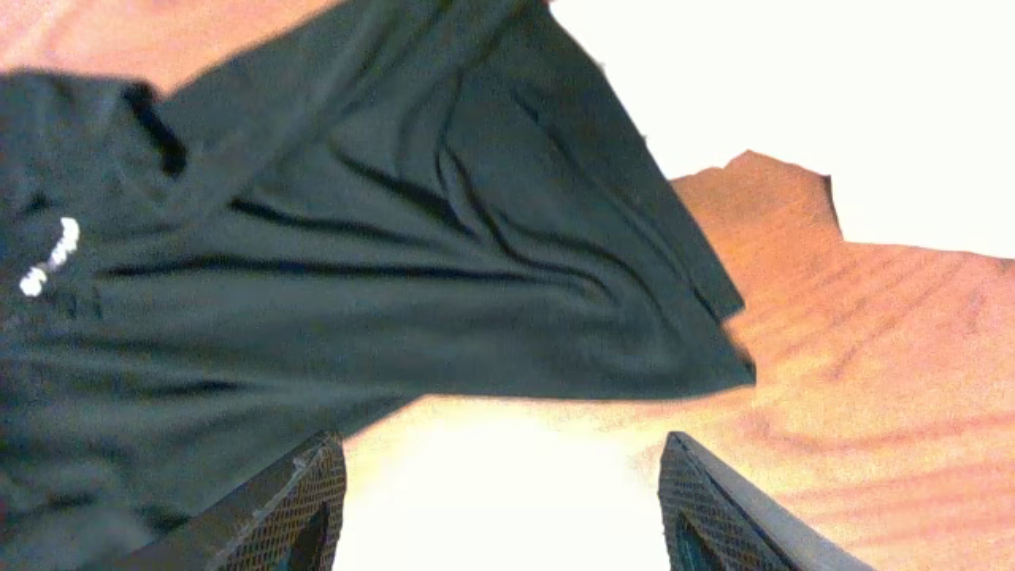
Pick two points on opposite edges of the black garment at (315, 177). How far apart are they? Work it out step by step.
Physical size ~ 28.3 cm
Endpoints: (284, 34), (368, 420)
Size in the image = sqrt((368 - 284)**2 + (420 - 34)**2) = 395 px
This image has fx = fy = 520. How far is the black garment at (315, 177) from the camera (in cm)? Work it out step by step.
Depth = focal length * physical size / size in the image = 520 * 28.3 / 395 = 37.3 cm
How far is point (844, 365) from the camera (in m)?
0.291
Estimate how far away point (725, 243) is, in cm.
30.9
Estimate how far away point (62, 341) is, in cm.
37.8
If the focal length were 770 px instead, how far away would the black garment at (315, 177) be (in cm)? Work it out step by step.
Depth = focal length * physical size / size in the image = 770 * 28.3 / 395 = 55.2 cm
